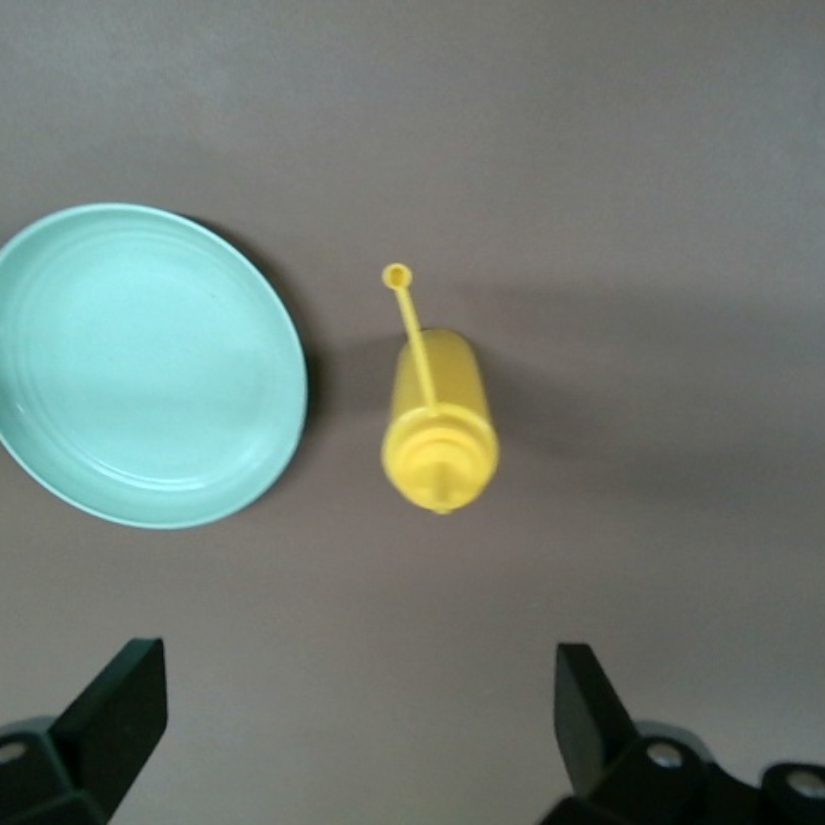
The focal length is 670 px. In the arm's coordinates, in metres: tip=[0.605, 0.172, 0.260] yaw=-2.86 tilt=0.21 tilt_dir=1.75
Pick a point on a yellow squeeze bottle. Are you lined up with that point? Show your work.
Yellow squeeze bottle: at (439, 454)
Spot straight below the gripper: (389, 468)
Gap right in the image ≈ 0.020 m
Gap up in the image ≈ 0.009 m
Image right, in the arm's axes = (cos(yaw), sin(yaw)) = (cos(-2.86), sin(-2.86)) = (-0.961, -0.278)
Image up, in the arm's axes = (-sin(yaw), cos(yaw)) = (0.278, -0.961)
Move = gap right × image right + gap up × image up = 0.020 × (-0.961, -0.278) + 0.009 × (0.278, -0.961) = (-0.017, -0.014) m
Target = tip + move = (0.605, 0.172) + (-0.017, -0.014) = (0.588, 0.158) m
Distance to move = √((-0.017)² + (-0.014)²) = 0.022 m
Lined up (within 0.02 m)? 0.022 ≥ 0.02, so no
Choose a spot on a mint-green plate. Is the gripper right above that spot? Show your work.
Mint-green plate: at (138, 360)
Spot straight below the gripper: (389, 468)
Gap right in the image ≈ -0.160 m
Gap up in the image ≈ 0.013 m
Image right, in the arm's axes = (cos(yaw), sin(yaw)) = (cos(-2.86), sin(-2.86)) = (-0.961, -0.278)
Image up, in the arm's axes = (-sin(yaw), cos(yaw)) = (0.278, -0.961)
Move = gap right × image right + gap up × image up = -0.160 × (-0.961, -0.278) + 0.013 × (0.278, -0.961) = (0.157, 0.032) m
Target = tip + move = (0.605, 0.172) + (0.157, 0.032) = (0.762, 0.204) m
Distance to move = √(0.157² + 0.032²) = 0.160 m
Lined up (within 0.02 m)? 0.160 ≥ 0.02, so no
